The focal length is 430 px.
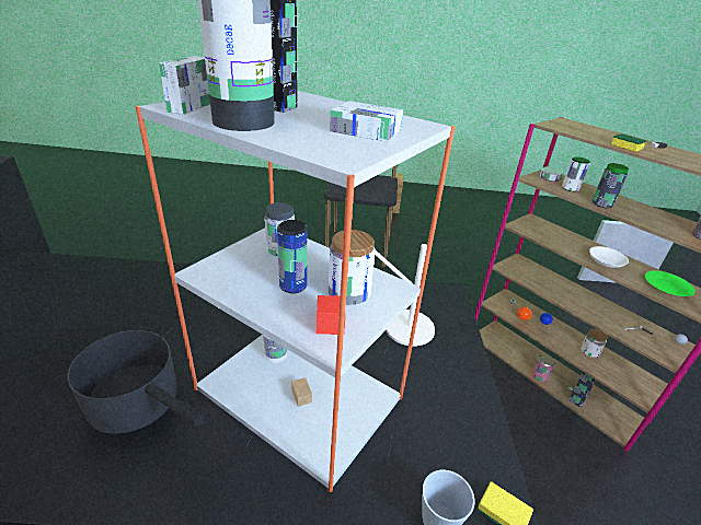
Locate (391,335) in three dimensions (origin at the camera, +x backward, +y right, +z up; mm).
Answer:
(-1195, 115, -204)

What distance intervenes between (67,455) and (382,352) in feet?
2.41

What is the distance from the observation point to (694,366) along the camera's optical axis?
2.18 metres

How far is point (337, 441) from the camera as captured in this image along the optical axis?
0.91 metres

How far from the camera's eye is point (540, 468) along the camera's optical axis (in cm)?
166.2

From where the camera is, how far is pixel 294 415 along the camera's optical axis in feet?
3.13

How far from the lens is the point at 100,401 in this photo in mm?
846

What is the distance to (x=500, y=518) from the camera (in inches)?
31.04

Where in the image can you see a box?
(185,84)

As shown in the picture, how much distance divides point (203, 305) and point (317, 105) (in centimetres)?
77.2

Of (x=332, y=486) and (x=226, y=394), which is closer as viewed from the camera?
(x=332, y=486)

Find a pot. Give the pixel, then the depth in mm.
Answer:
(124, 374), 1034 mm

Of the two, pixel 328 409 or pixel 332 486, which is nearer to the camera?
pixel 332 486

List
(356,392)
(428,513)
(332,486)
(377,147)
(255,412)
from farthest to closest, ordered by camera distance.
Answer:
(356,392) > (255,412) > (332,486) > (428,513) > (377,147)

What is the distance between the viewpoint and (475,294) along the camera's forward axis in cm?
258.7

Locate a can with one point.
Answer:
(292,255)

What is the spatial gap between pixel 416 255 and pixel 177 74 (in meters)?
2.43

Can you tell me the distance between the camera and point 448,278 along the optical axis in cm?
271.5

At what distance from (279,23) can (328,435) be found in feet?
2.56

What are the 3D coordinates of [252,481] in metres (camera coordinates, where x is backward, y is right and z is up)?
(-0.839, -0.193, -0.432)
